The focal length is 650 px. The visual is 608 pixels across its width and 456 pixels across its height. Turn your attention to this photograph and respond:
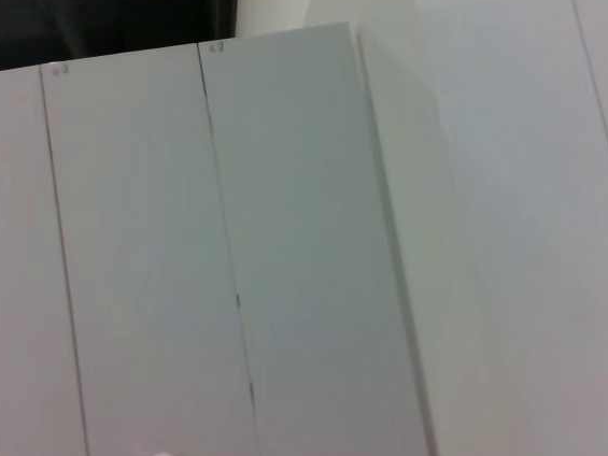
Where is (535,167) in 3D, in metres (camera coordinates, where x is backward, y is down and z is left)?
(-0.767, -0.071, -0.271)

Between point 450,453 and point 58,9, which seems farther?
point 58,9

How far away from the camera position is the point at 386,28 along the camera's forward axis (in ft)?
3.906

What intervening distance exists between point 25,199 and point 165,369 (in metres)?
0.448

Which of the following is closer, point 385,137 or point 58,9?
point 385,137

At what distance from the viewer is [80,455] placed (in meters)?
1.274

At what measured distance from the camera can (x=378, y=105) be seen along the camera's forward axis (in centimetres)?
129.1

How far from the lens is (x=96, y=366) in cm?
129.7

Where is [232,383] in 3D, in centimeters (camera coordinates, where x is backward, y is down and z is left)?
(-130.4, 31.1, 14.2)

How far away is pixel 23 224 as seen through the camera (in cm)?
133.2

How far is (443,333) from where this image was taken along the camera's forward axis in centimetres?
111.5

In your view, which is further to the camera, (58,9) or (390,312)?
(58,9)

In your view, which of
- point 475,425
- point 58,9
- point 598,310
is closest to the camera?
point 598,310

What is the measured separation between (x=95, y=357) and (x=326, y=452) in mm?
493

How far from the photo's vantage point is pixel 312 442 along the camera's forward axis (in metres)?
1.288

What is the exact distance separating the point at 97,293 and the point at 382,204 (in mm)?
609

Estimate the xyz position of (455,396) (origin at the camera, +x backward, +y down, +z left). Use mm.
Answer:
(-1101, 284, -256)

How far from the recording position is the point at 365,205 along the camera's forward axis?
4.455 ft

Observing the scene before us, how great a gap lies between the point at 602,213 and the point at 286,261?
76.4 centimetres

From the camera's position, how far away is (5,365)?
1290 millimetres

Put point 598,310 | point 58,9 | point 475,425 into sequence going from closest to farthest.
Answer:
1. point 598,310
2. point 475,425
3. point 58,9

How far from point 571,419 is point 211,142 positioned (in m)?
0.895

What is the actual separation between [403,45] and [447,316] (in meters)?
0.469
